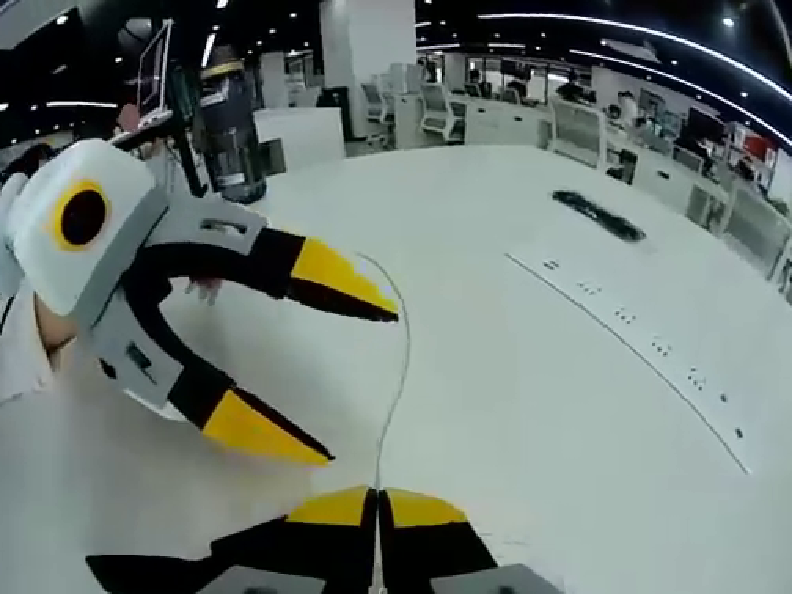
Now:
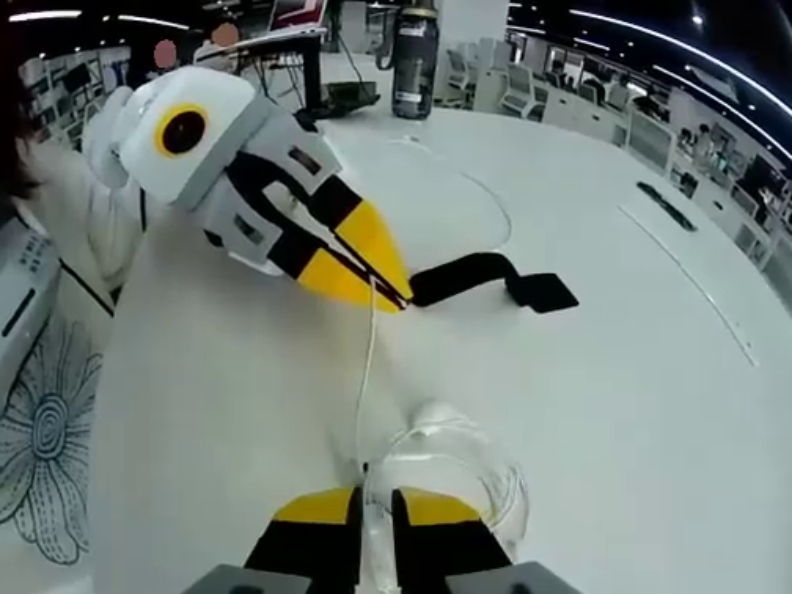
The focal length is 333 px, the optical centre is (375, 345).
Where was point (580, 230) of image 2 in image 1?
[408, 365]
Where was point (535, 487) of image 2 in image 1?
out of view
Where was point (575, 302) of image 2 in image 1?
hidden
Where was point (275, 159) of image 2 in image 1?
moved
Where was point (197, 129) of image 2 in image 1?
moved
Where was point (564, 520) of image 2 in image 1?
out of view
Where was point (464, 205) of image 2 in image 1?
hidden
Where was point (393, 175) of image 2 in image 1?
hidden
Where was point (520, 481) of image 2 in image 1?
out of view
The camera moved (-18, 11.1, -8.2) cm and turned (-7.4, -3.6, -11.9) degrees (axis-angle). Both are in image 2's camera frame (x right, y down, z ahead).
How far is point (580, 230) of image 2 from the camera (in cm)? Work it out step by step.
In image 1: (408, 365)
Lens distortion: too large to triangulate
Depth by eye ≈ 28.1 cm
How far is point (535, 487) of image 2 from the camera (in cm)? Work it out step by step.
In image 1: out of view, so can't triangulate
Depth by eye ≈ 13.0 cm
